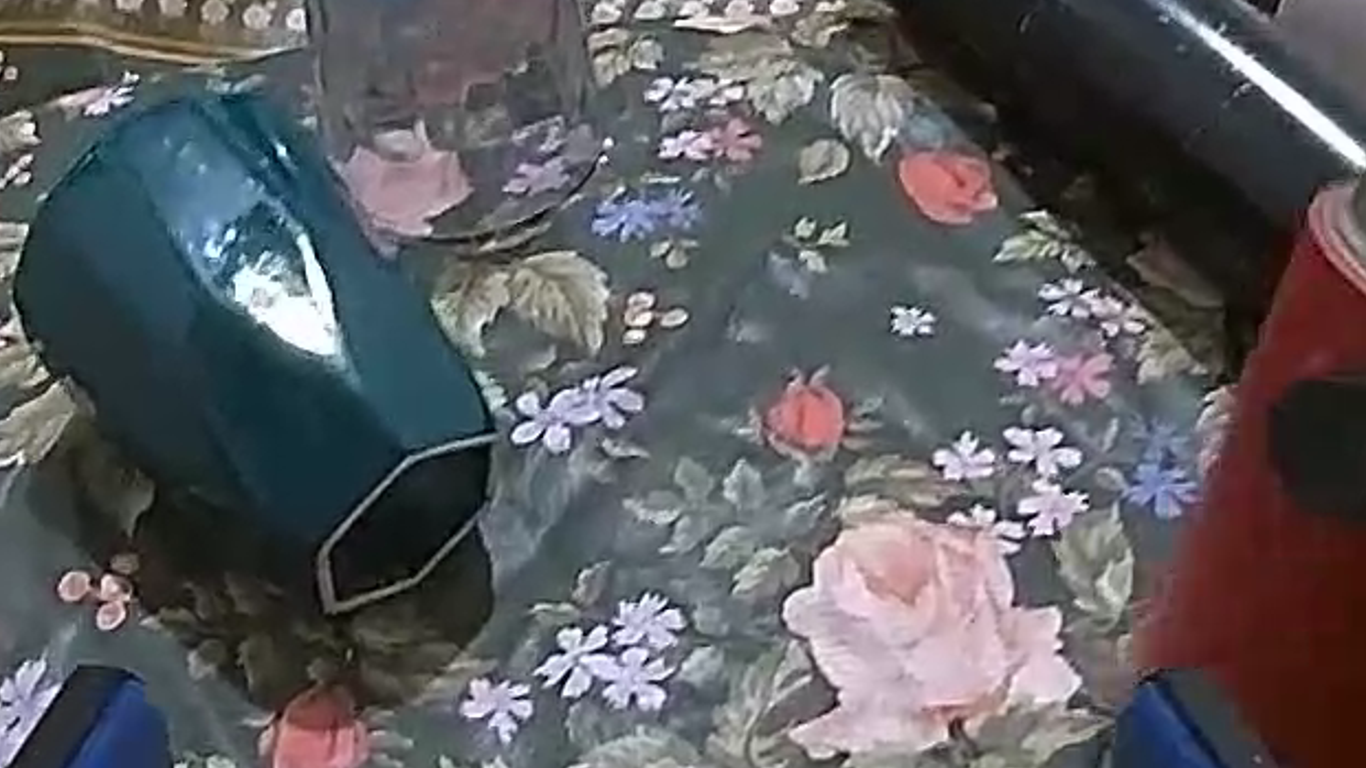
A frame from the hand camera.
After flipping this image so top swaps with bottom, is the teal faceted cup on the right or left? left
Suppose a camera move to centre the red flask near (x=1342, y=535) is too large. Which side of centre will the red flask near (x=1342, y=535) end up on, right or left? left
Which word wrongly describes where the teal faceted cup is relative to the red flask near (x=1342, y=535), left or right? right
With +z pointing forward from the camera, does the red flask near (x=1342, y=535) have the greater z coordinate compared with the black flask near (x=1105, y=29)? no
